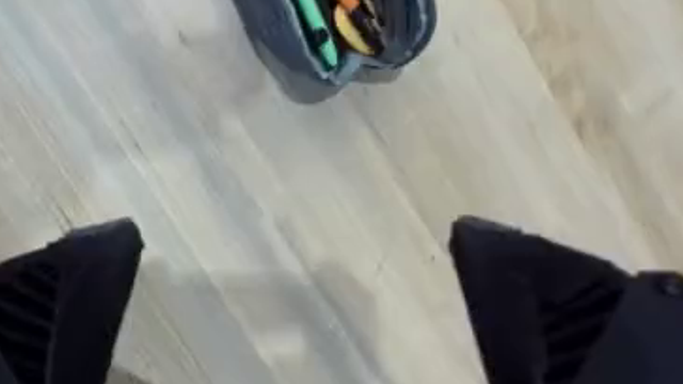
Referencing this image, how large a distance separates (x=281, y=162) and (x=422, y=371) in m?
0.18

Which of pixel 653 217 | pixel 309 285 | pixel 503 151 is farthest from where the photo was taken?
pixel 653 217

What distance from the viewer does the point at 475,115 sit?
0.50 meters

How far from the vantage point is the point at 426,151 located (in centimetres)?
48.8

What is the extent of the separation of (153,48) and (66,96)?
0.06 m

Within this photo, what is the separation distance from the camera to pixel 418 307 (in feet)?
1.59

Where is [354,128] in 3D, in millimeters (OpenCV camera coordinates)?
(8, -43, 473)

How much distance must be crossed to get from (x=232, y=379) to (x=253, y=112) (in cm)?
17.7

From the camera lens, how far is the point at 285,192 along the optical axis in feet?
1.50

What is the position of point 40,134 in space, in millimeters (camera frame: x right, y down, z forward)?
(-187, -36, 414)

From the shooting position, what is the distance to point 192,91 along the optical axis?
442 millimetres

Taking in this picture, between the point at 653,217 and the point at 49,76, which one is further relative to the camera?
the point at 653,217

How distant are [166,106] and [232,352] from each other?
0.546 feet

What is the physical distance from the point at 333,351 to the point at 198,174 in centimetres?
15.0

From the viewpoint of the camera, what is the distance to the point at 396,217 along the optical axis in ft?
1.58

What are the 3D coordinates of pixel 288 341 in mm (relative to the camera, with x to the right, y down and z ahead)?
(-36, 100, 459)

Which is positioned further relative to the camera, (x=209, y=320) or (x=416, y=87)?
(x=416, y=87)

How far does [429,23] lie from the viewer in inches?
15.96

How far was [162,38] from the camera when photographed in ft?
1.43

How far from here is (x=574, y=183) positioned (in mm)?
522

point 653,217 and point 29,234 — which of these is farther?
point 653,217

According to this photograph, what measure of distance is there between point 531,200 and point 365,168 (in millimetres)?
128

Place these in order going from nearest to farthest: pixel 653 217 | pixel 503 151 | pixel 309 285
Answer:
1. pixel 309 285
2. pixel 503 151
3. pixel 653 217
